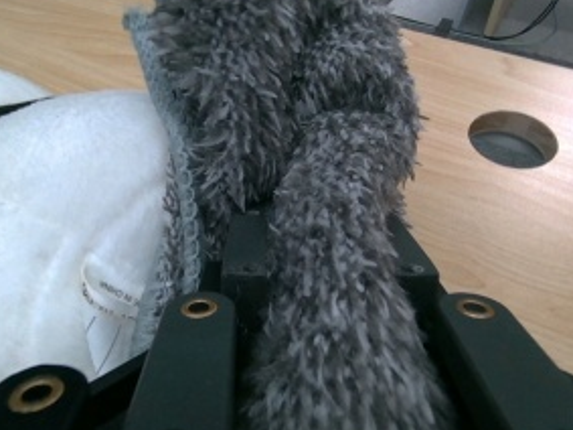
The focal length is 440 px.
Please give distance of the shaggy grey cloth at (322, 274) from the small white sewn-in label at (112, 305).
~45 mm
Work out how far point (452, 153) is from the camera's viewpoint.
~263 mm
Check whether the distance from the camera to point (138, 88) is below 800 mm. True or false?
true
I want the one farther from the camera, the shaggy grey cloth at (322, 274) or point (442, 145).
point (442, 145)
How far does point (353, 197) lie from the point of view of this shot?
~85 mm
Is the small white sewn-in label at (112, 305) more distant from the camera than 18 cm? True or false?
false
